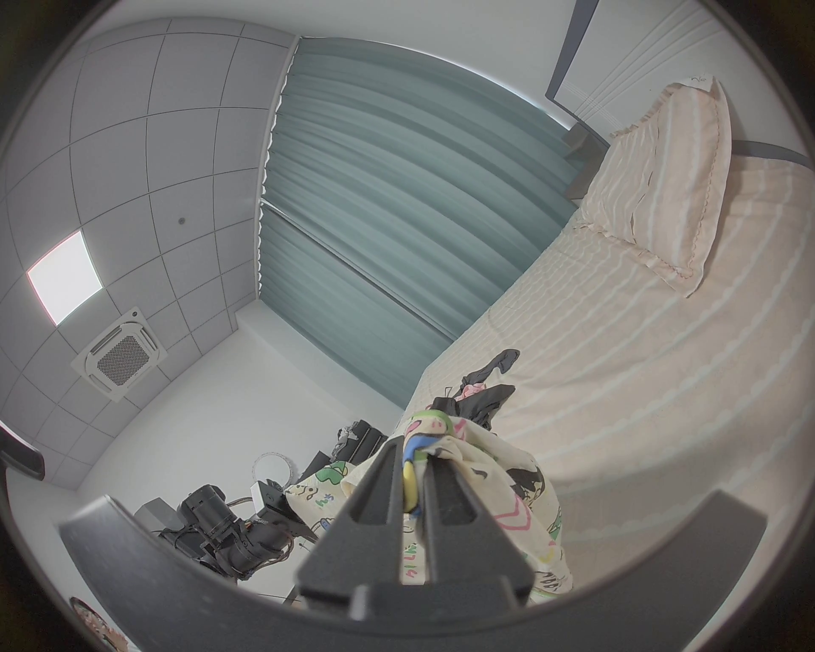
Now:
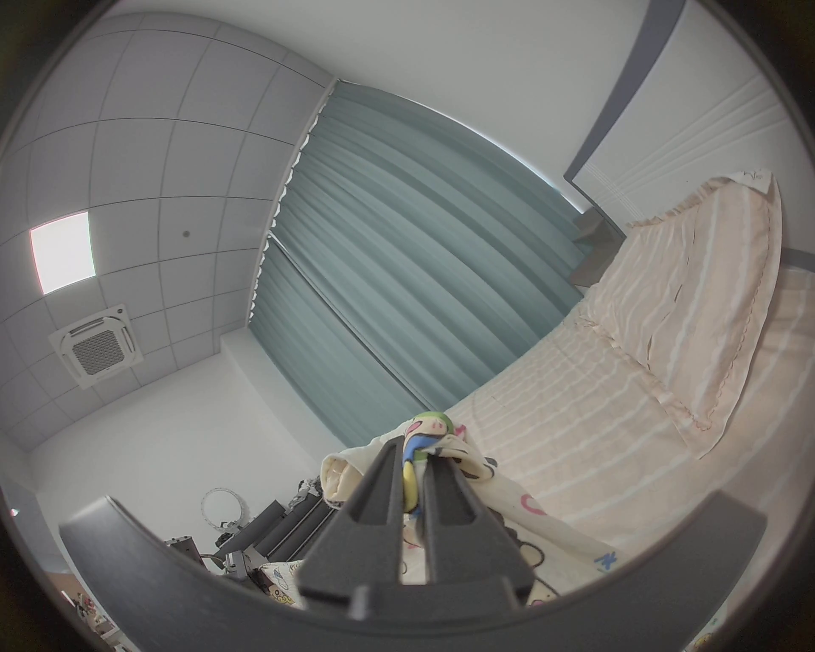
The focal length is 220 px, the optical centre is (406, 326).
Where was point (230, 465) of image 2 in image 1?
[272, 429]
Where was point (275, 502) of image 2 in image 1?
[320, 453]
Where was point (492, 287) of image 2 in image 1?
[492, 209]
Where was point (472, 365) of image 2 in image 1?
[482, 287]
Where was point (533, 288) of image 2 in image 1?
[531, 206]
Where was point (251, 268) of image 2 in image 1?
[251, 239]
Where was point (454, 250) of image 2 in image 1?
[450, 178]
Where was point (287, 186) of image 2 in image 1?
[269, 150]
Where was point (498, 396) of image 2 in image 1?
[511, 304]
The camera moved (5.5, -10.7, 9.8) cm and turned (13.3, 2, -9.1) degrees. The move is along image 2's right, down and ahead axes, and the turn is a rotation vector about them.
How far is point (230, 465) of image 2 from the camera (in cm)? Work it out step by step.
Same point in image 1: (272, 429)
Lens distortion: too large to triangulate
Estimated depth: about 191.1 cm
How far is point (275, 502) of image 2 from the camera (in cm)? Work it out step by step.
Same point in image 1: (320, 453)
Lens distortion: too large to triangulate
Estimated depth: about 172.0 cm
